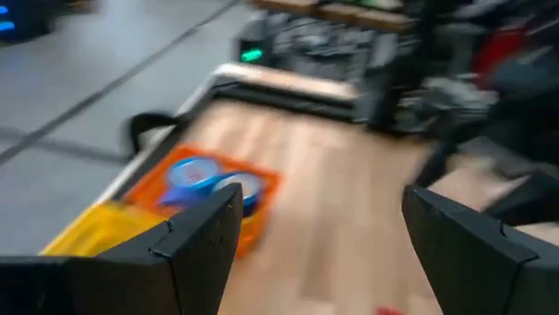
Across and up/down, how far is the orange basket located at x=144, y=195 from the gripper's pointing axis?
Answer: 18.7 cm to the left, 10.9 cm down
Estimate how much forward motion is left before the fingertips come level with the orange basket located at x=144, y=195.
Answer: 20.7 cm
